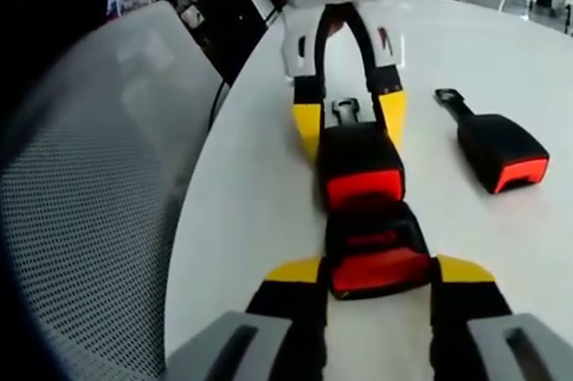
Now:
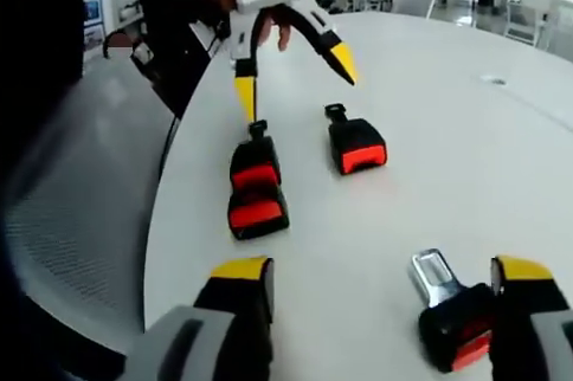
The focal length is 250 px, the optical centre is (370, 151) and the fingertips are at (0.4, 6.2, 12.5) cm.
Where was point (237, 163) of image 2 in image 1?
[330, 162]
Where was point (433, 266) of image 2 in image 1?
out of view
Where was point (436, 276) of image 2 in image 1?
out of view
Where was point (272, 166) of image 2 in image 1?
[399, 173]
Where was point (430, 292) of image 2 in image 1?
out of view
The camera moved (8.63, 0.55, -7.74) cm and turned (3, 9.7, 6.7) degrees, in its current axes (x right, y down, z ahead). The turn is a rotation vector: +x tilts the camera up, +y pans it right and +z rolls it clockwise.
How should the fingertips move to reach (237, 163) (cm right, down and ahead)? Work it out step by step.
In image 1: (330, 162)
Lens distortion: too large to triangulate
Estimated depth ≈ 21.7 cm
Right of the camera ≈ -12.9 cm
Down from the camera ≈ 1.2 cm
From the fingertips = (right, down, depth) - fingertips = (-12.9, 1.2, 21.7) - (0.4, 6.2, 12.5) = (-13.3, -5.0, 9.2) cm
Between the fingers? no
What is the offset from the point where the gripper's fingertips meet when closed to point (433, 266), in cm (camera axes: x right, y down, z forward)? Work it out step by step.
In image 1: out of view, so can't triangulate
Estimated depth ≈ 15.6 cm
Right of the camera ≈ 4.4 cm
Down from the camera ≈ 8.0 cm
From the fingertips = (right, down, depth) - fingertips = (4.4, 8.0, 15.6) - (0.4, 6.2, 12.5) = (4.0, 1.8, 3.1) cm
Between the fingers? no
